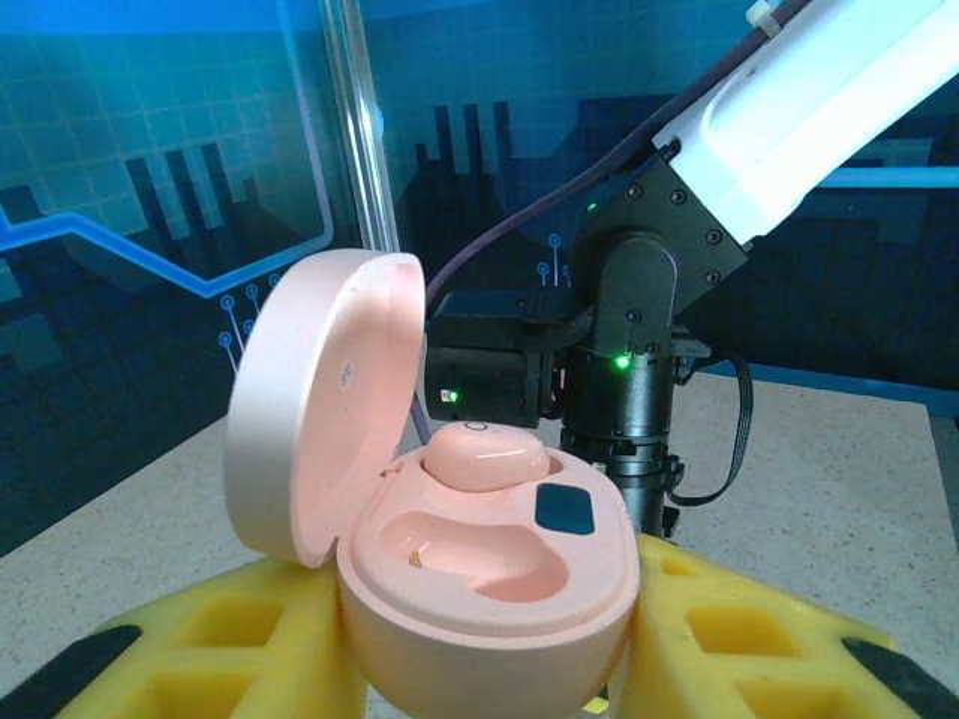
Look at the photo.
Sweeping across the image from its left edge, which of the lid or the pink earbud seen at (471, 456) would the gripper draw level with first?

the lid

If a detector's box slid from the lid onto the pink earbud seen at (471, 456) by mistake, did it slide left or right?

right

